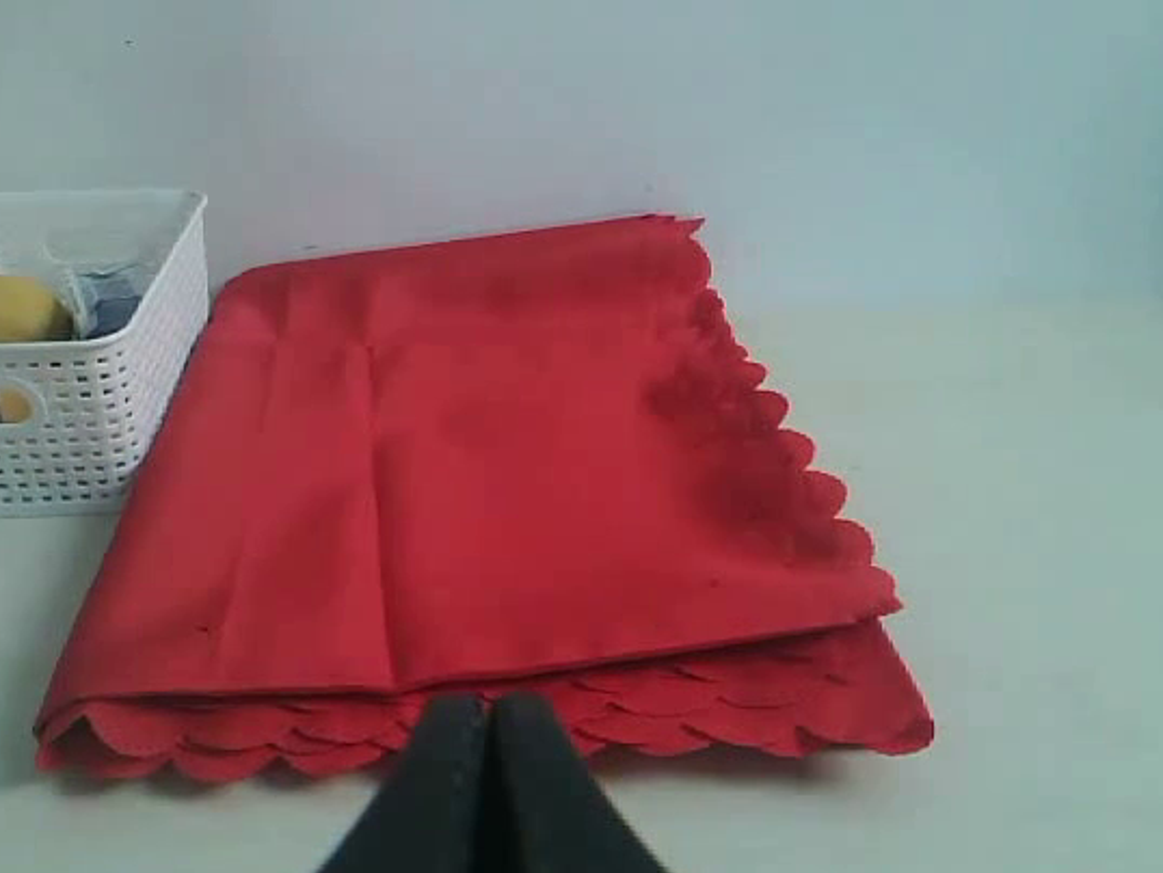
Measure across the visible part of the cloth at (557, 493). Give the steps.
Actual size ≈ 30.6 cm
Opposite edges: (123, 512), (840, 482)
Apparent size = √((840 - 123)² + (512 - 482)²) = 718 px
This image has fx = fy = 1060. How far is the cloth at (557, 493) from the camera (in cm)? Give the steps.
Depth = focal length × actual size / apparent size = 1060 × 30.6 / 718 = 45.2 cm
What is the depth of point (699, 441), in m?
0.516
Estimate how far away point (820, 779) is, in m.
0.354
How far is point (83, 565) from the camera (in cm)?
46.3
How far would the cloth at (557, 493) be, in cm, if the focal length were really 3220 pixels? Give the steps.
Depth = focal length × actual size / apparent size = 3220 × 30.6 / 718 = 137.2 cm
